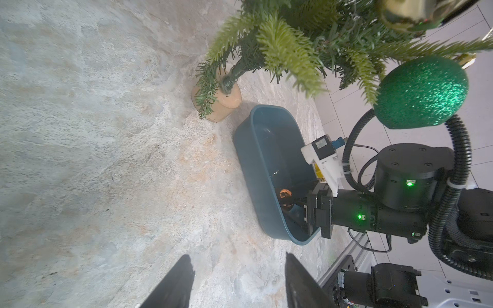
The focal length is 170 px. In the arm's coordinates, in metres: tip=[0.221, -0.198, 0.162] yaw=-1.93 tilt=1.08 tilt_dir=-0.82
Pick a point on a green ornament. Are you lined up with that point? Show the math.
Green ornament: pixel (423, 90)
Spot straight below the gripper: (155, 254)
Error right in the picture ≈ 0.120 m
Error up in the picture ≈ 0.119 m
Picture right, in the arm's axes = (cos(yaw), sin(yaw)) = (cos(-1.93), sin(-1.93)) = (-0.352, -0.936)
Picture up, in the arm's axes = (-sin(yaw), cos(yaw)) = (0.936, -0.352)
Move = error right × picture right + error up × picture up = 0.120 × (-0.352, -0.936) + 0.119 × (0.936, -0.352) = (0.069, -0.154) m
Goal = tip + move = (0.221, -0.198) + (0.069, -0.154) = (0.290, -0.352) m
Length of the move = √(0.069² + (-0.154)²) = 0.169 m
Lined up (within 0.02 m)? 0.169 ≥ 0.02, so no
